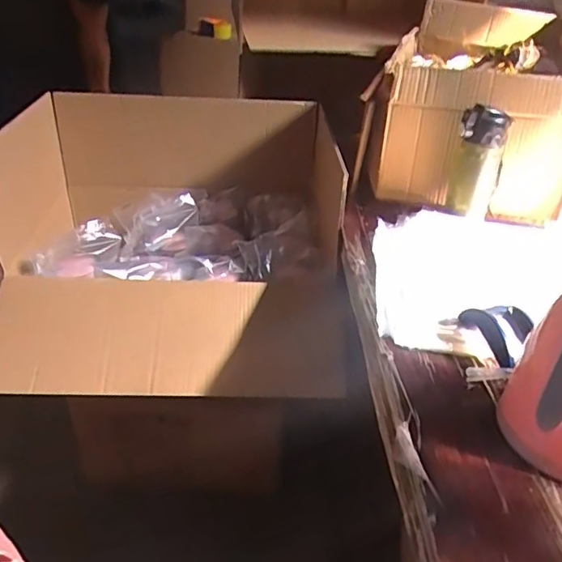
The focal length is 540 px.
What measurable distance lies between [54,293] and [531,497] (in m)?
0.813

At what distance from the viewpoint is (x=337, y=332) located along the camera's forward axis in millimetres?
929

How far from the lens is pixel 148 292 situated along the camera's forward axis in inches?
39.61

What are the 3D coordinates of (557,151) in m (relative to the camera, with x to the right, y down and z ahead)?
(0.479, -0.225, 0.933)

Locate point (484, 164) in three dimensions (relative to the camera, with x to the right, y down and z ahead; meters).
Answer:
(0.350, -0.200, 0.926)

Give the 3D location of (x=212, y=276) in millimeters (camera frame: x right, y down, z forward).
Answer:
(-136, -9, 1071)

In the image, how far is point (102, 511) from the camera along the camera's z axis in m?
1.230

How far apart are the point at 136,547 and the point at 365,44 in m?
1.715

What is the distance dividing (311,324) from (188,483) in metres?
0.514

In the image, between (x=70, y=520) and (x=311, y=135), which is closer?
(x=70, y=520)

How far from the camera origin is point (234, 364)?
93.7 centimetres

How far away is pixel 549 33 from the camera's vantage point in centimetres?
138.5

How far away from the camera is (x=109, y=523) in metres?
1.226

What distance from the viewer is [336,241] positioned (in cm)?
105.9

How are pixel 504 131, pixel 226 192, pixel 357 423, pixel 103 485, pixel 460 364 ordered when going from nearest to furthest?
pixel 460 364, pixel 504 131, pixel 357 423, pixel 103 485, pixel 226 192

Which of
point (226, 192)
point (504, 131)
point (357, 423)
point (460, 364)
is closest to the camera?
point (460, 364)

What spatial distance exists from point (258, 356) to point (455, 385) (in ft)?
1.242

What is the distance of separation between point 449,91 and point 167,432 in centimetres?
89.4

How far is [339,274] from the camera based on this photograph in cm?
102.7

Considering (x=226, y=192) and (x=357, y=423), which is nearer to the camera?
(x=357, y=423)

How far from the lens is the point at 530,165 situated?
94.0 centimetres

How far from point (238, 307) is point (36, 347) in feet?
1.176

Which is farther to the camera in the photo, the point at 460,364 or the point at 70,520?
the point at 70,520
